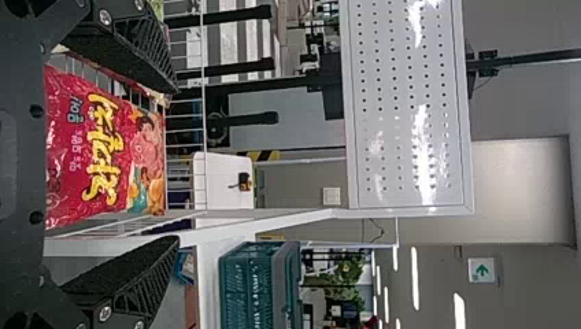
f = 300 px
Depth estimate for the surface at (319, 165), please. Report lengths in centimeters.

215.7cm.

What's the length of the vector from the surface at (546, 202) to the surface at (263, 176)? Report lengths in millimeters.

1879mm.

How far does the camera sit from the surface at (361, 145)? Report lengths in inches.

19.0in.

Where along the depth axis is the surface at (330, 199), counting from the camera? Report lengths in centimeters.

212.5cm.

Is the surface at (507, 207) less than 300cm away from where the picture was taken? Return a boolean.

True

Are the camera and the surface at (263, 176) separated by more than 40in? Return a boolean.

True

